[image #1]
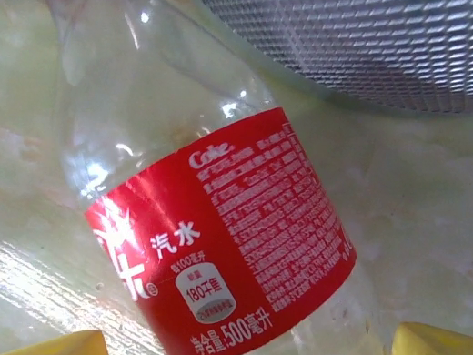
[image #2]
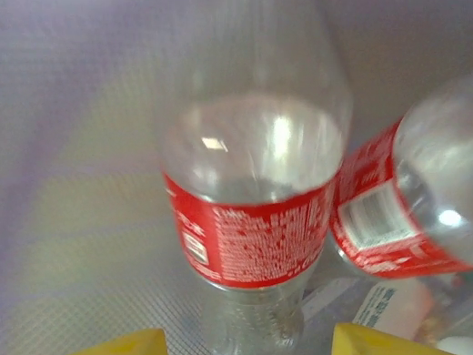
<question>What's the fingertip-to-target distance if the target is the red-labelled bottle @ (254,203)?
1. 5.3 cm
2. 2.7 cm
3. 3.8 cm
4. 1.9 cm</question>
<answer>3</answer>
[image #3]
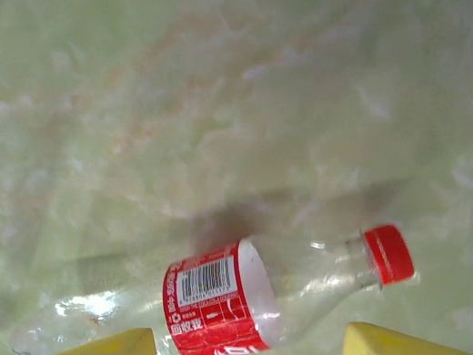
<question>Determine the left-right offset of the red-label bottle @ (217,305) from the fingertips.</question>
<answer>1.4 cm to the left</answer>
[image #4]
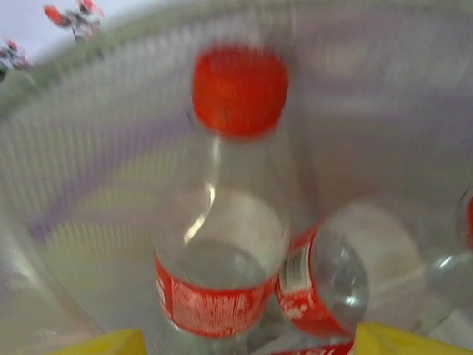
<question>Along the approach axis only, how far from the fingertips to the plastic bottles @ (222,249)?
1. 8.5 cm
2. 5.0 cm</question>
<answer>2</answer>
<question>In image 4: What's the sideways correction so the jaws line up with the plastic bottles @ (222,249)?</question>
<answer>1.0 cm to the left</answer>
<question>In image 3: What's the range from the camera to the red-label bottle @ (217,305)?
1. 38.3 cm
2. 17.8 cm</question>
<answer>2</answer>
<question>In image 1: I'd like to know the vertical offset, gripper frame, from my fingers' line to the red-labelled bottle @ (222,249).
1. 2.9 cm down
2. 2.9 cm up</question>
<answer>2</answer>
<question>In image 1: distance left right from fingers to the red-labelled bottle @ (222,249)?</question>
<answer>0.6 cm to the left</answer>
